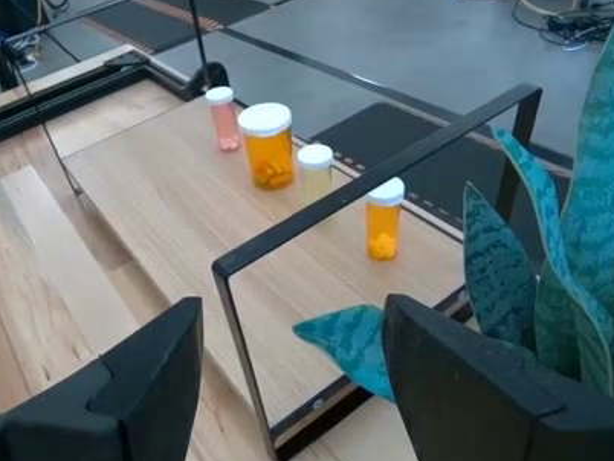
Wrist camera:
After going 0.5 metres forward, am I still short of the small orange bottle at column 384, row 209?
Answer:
No.
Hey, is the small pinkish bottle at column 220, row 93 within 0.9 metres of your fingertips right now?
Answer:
Yes.
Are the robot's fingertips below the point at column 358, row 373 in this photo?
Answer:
No.
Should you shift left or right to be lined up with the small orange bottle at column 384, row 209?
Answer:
Right.
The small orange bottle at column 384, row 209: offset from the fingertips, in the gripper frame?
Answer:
0.082 metres right, 0.050 metres down and 0.231 metres forward.
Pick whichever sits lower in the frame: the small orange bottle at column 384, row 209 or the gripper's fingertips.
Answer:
The gripper's fingertips.
